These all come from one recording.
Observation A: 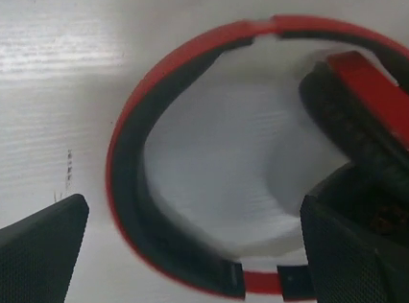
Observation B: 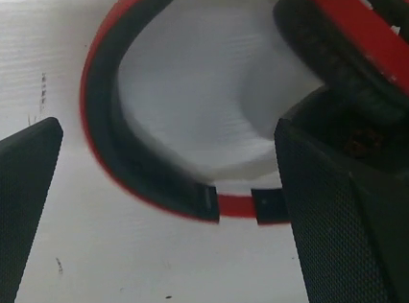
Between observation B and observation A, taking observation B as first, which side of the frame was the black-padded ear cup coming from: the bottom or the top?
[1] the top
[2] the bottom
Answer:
1
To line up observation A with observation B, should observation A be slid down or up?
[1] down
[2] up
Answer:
2
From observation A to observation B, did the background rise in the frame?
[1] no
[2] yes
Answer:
2
